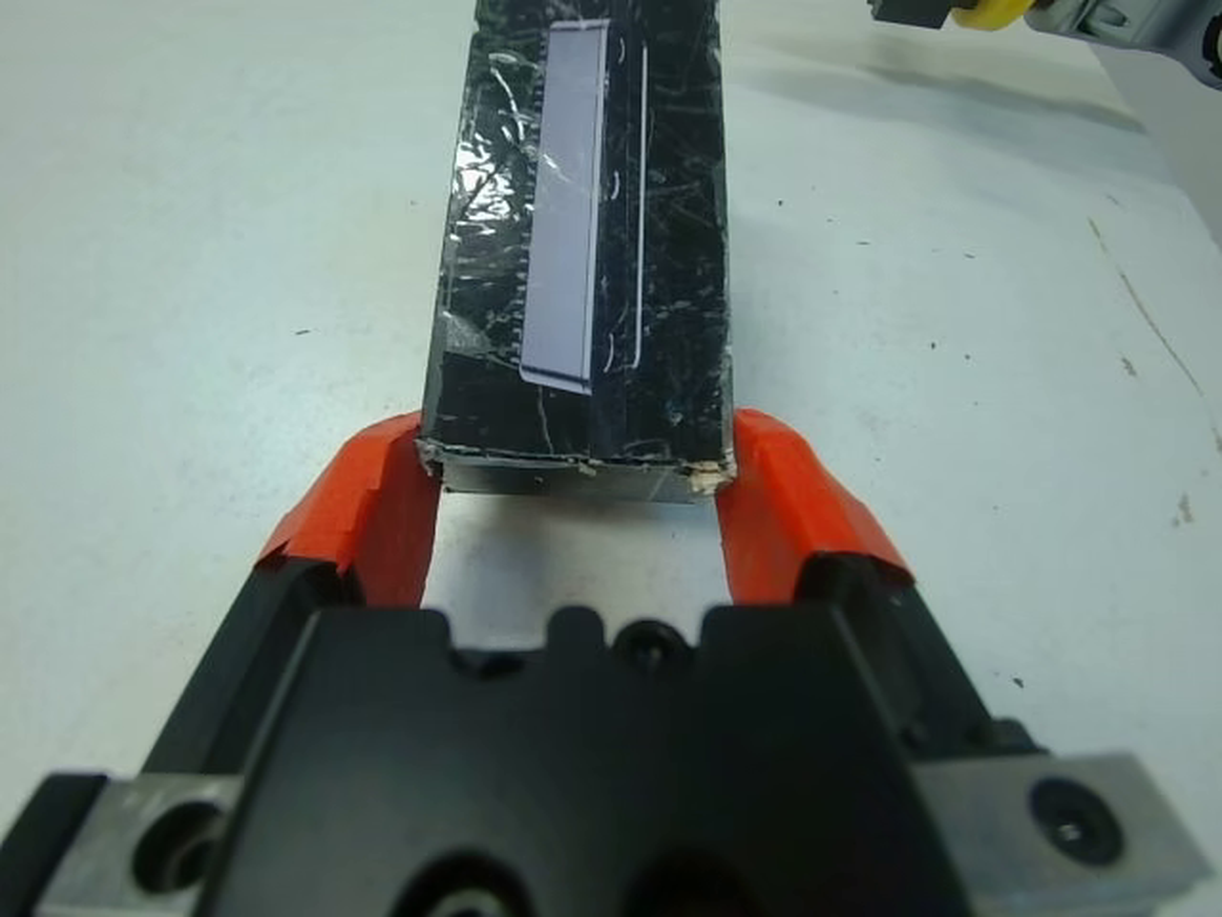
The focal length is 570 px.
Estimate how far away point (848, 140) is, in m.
0.24
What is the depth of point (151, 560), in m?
0.13
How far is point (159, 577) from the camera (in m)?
0.12
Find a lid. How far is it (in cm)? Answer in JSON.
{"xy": [583, 251], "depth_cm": 11.2}
